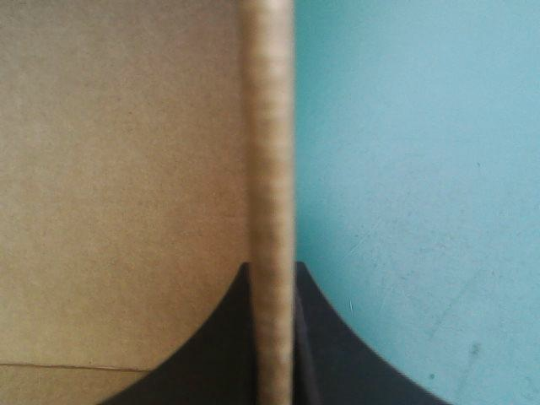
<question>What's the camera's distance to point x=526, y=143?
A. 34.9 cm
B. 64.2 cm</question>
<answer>A.</answer>
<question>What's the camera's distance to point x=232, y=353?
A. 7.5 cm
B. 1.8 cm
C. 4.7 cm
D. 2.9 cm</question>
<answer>A.</answer>
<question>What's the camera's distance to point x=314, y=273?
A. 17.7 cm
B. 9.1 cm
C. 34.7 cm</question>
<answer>C.</answer>
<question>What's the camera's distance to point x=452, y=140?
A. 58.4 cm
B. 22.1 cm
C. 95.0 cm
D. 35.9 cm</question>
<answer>D.</answer>
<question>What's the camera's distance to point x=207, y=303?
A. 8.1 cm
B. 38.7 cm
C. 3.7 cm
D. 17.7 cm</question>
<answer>D.</answer>
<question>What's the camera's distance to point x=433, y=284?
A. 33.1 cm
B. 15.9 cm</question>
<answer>A.</answer>
